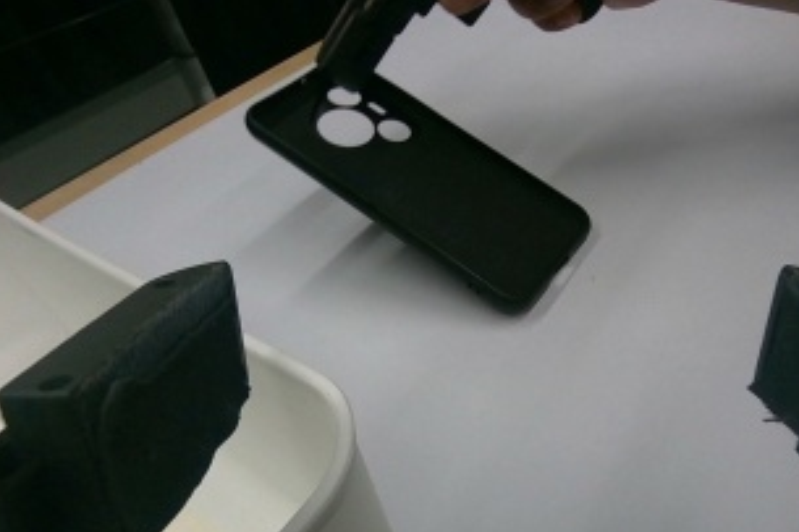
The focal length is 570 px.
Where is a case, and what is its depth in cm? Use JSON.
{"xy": [430, 195], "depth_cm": 27.0}
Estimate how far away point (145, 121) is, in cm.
168.9
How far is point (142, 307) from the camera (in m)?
0.077
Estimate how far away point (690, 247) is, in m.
0.265
